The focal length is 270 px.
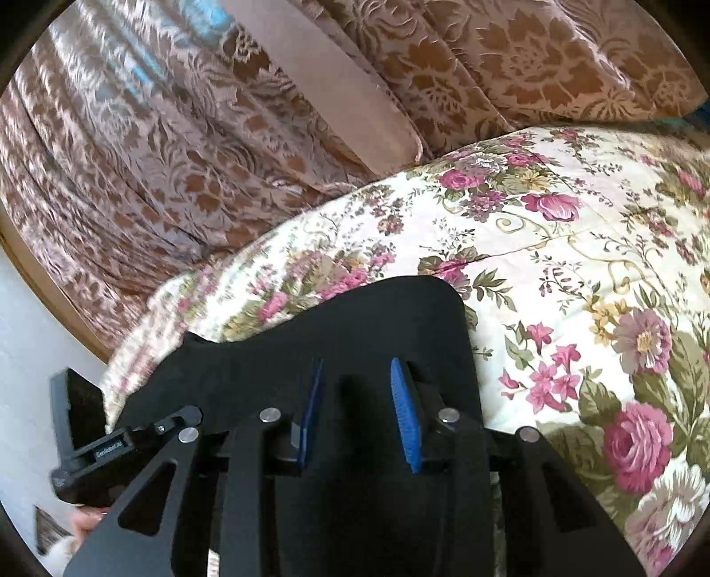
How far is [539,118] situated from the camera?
0.318 meters

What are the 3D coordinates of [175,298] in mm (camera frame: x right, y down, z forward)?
(-453, 3, 583)

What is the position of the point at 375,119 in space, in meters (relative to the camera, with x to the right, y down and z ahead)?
(0.031, -0.266, 0.344)

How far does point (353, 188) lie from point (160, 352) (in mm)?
518

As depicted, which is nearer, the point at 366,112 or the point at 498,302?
the point at 498,302

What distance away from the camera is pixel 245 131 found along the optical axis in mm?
367

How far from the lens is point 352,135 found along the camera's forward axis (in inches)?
14.98

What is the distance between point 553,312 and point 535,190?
17.1cm

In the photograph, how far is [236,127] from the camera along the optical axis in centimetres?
36.2

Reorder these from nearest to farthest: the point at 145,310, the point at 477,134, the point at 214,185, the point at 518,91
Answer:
1. the point at 518,91
2. the point at 477,134
3. the point at 214,185
4. the point at 145,310

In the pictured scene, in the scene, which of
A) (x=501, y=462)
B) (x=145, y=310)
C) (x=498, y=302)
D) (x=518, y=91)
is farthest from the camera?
(x=145, y=310)

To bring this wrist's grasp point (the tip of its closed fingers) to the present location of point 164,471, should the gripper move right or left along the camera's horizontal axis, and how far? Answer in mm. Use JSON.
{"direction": "left", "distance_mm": 53}

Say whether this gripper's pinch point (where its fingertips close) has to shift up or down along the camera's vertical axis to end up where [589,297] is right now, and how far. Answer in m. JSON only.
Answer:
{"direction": "up", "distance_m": 0.036}

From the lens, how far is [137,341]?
23.43 inches

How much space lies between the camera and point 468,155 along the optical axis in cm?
34.9

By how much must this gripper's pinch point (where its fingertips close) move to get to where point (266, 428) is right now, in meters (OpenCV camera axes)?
(-0.027, 0.003, -0.058)

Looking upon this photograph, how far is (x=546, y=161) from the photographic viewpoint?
0.261 metres

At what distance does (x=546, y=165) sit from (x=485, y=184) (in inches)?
3.85

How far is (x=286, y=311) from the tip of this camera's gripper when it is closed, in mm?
191

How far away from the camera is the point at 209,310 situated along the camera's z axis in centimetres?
43.0

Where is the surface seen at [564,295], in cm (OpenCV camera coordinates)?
(15.3, -0.1, 15.6)

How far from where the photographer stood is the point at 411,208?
32.7 cm

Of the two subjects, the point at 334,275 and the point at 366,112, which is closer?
the point at 334,275

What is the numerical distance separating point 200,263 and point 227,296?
0.270m

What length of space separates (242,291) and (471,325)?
13.35 inches

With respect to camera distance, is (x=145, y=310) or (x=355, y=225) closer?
(x=355, y=225)

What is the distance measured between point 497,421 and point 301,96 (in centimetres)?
51.2
